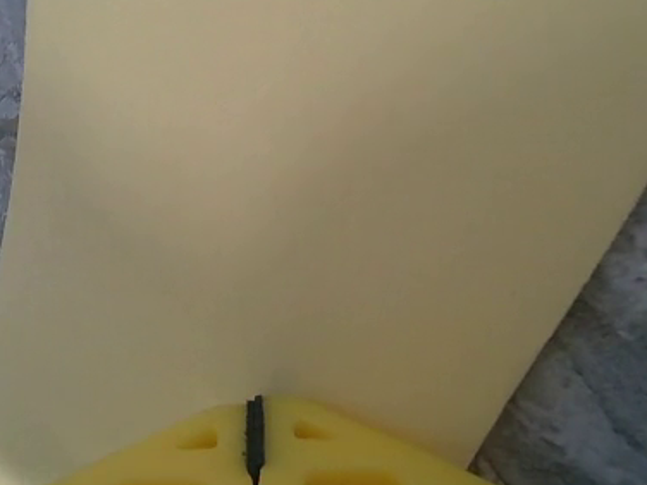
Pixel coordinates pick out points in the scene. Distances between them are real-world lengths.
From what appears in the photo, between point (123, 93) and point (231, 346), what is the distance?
0.042 meters

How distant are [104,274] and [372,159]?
0.200 feet

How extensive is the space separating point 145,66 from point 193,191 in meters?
0.020

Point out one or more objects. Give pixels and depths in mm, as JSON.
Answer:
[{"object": "paper", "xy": [348, 110], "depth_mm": 79}]

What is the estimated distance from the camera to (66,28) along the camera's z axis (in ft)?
0.348

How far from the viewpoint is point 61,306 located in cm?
12.9

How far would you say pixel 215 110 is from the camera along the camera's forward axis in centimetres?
9.1

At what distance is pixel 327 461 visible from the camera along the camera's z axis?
7.5 cm

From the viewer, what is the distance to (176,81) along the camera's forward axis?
0.094m

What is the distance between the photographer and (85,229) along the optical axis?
117mm

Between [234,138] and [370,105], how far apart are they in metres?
0.022

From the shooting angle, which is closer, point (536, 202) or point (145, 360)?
point (536, 202)

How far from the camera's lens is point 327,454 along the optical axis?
0.076 metres

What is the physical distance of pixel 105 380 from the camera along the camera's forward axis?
127mm

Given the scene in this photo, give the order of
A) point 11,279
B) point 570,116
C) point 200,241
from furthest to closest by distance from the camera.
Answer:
point 11,279 → point 200,241 → point 570,116

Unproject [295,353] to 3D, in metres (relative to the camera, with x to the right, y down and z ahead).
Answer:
(-0.004, 0.015, 0.094)

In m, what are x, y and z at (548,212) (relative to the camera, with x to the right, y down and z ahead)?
(0.022, -0.003, 0.070)

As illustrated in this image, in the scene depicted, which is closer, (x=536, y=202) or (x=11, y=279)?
(x=536, y=202)
